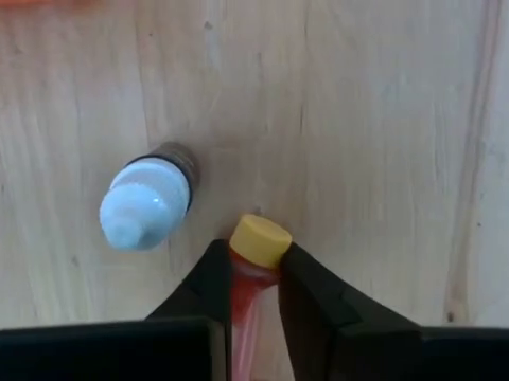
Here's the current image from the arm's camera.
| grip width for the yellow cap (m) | 0.014 |
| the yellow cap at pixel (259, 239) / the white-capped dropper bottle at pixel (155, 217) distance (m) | 0.033 |
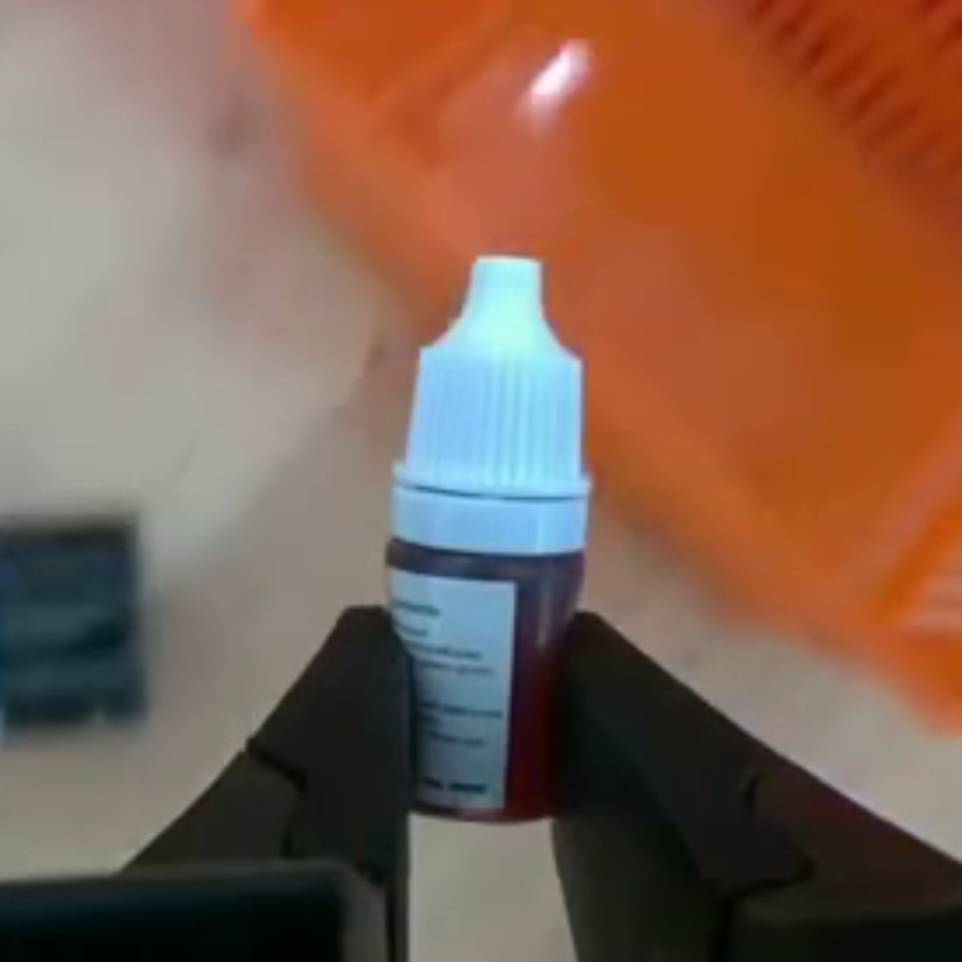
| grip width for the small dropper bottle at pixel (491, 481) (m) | 0.016 |
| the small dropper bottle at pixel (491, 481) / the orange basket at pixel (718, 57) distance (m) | 0.171 |
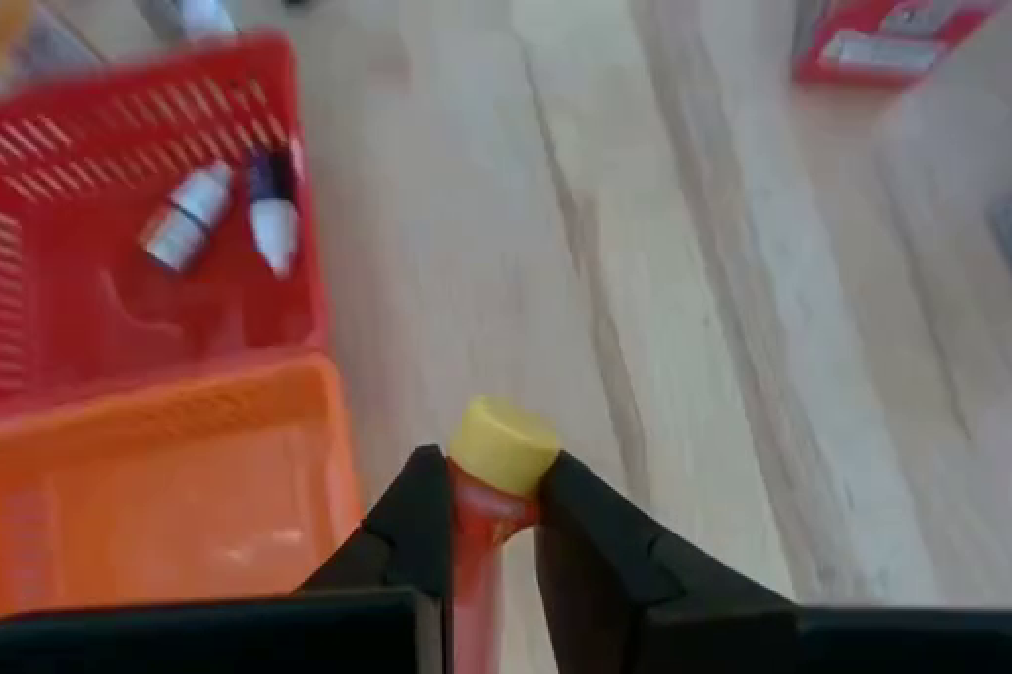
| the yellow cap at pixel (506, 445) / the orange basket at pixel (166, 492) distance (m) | 0.198 |
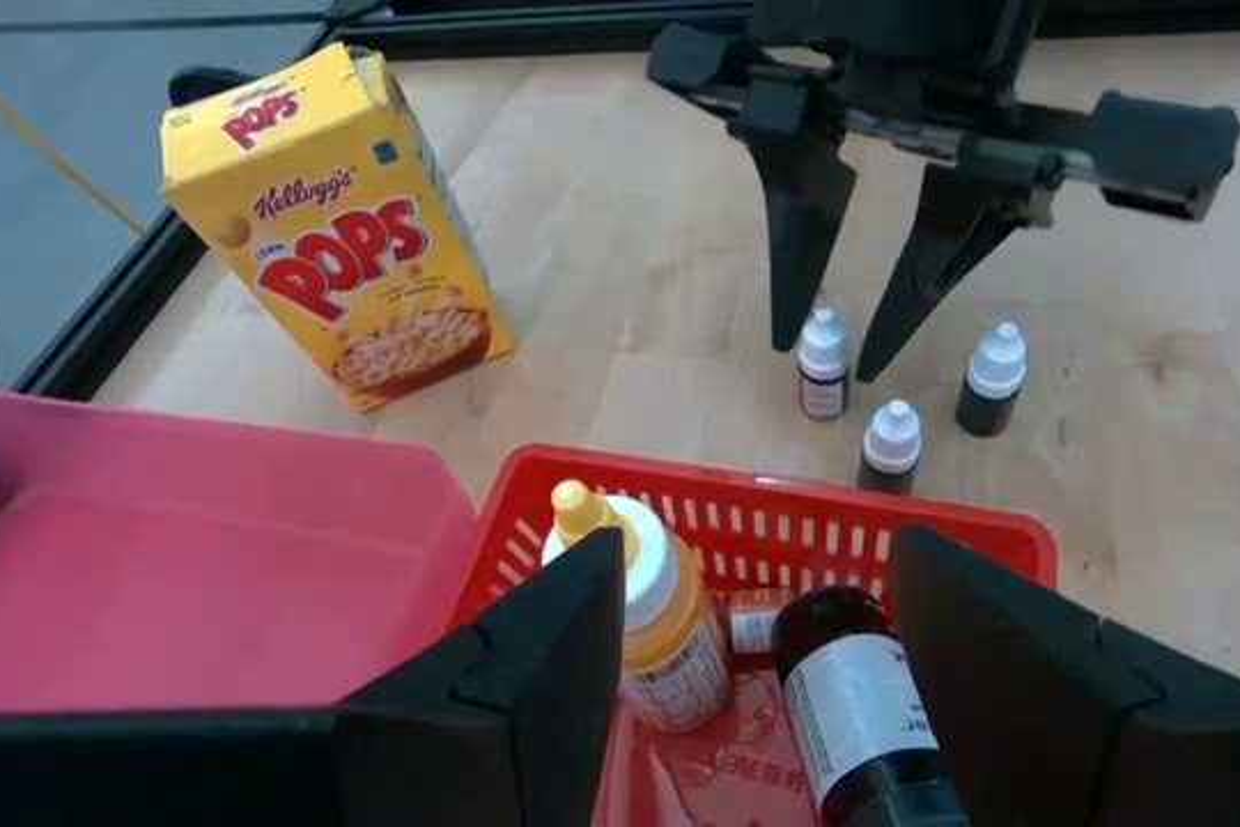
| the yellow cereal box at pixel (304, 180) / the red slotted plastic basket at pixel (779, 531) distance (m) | 0.183 |
